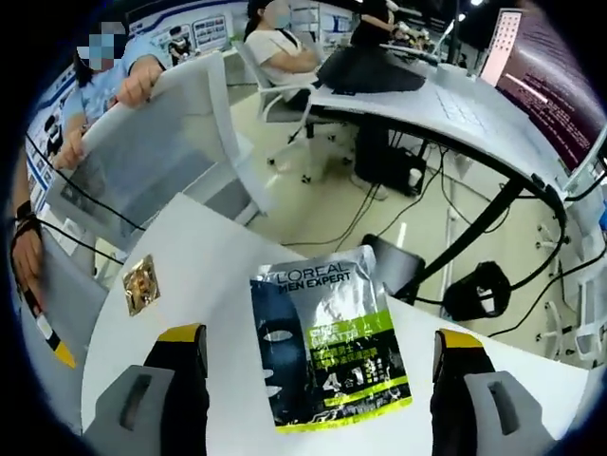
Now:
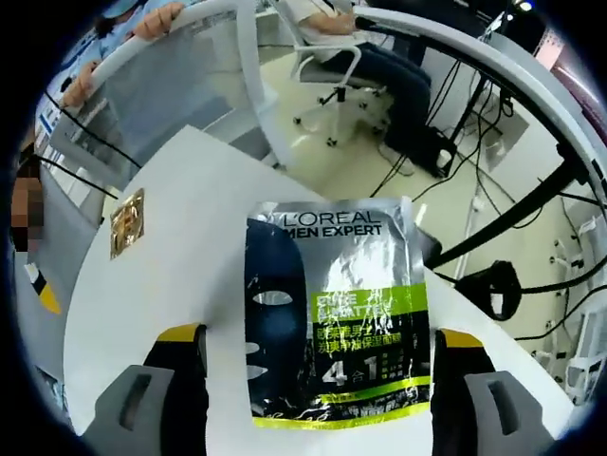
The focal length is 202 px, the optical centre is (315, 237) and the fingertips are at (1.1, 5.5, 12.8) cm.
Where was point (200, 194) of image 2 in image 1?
[205, 260]
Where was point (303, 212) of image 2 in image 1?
[291, 270]
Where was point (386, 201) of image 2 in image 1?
[351, 252]
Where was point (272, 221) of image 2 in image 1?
[269, 280]
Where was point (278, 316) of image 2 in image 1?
[284, 347]
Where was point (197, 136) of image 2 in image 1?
[190, 205]
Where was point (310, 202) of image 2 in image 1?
[294, 262]
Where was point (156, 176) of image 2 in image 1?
[159, 242]
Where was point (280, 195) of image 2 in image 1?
[270, 258]
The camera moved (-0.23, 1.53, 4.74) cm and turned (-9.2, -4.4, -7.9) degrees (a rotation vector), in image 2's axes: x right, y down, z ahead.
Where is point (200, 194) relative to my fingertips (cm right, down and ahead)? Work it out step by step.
Match in image 1: (205, 260)
Lens distortion: too large to triangulate
Depth ≈ 14.7 cm
Right of the camera ≈ -9.7 cm
Down from the camera ≈ -3.7 cm
From the fingertips = (right, down, depth) - fingertips = (-9.7, -3.7, 14.7) - (1.1, 5.5, 12.8) = (-10.8, -9.2, 1.9) cm
Between the fingers? no
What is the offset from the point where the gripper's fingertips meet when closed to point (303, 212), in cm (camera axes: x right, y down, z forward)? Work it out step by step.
Match in image 1: (291, 270)
Lens distortion: small
Corrected for the turn = (291, 270) rotated by (9.2, 4.4, 7.9) degrees = (305, 235)
Shift in y = 235 - 212 = 23 px
Pixels from centre = 235 - 237 = -2 px
Depth = (focal length × move down - pixels from centre × move ahead) / shift = (202 × 1.53 - (-2) × 4.74) / 23 = (309.06 - (-9.48)) / 23 = 318.54 / 23 = 13.8 cm
Right of the camera = (x - centre x) × depth / focal length = (303 - 315) × 13.8 / 202 = -0.8 cm
Down from the camera = (y - centre y) × depth / focal length = (212 - 237) × 13.8 / 202 = -1.7 cm
From the fingertips = (right, down, depth) - fingertips = (-0.8, -1.7, 13.8) - (1.1, 5.5, 12.8) = (-1.9, -7.2, 1.0) cm
Between the fingers? no
